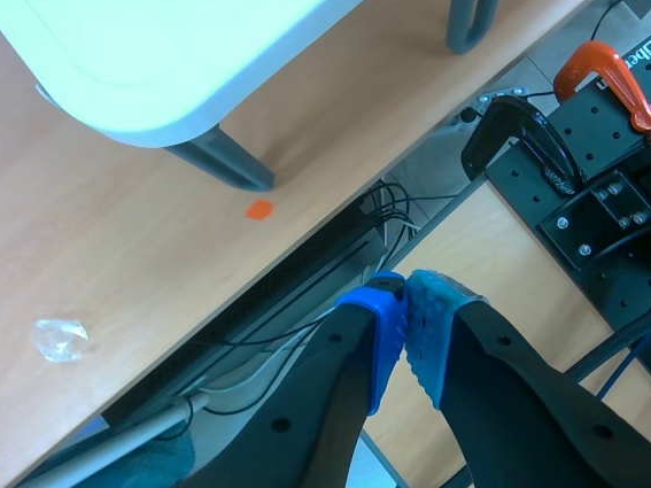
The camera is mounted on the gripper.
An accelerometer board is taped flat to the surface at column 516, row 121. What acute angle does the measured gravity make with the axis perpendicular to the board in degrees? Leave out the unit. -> 83
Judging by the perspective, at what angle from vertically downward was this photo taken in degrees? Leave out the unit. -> 13
